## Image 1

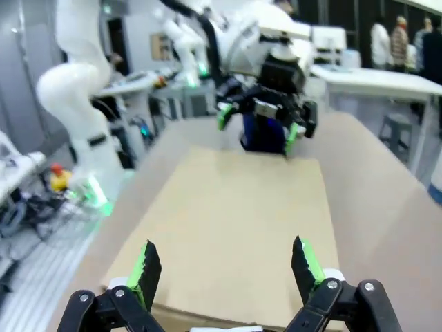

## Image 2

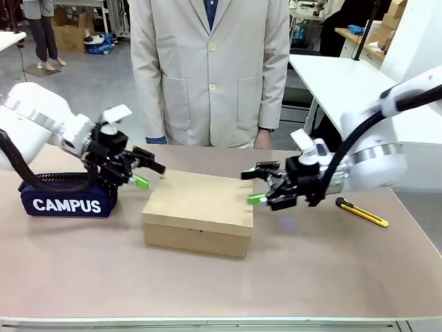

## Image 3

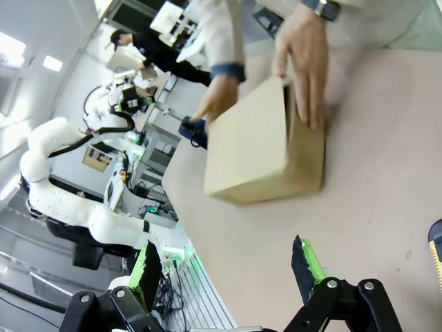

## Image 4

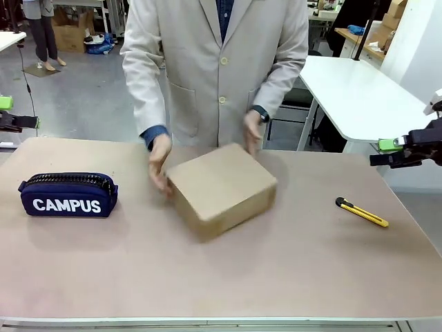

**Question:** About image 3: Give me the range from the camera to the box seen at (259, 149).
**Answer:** 16.0 inches

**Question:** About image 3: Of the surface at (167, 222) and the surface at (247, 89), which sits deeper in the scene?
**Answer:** The surface at (167, 222)

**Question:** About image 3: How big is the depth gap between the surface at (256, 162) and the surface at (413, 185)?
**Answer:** 5.6 inches

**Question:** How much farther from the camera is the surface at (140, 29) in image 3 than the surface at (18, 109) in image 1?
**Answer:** 117.9 inches

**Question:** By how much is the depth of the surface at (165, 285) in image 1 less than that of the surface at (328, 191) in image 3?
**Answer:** 8.3 inches

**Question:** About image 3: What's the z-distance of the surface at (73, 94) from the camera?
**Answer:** 204.4 inches

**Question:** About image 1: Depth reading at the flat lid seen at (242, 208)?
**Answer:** 9.7 inches

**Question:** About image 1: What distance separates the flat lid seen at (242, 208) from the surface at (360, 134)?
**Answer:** 20.5 inches

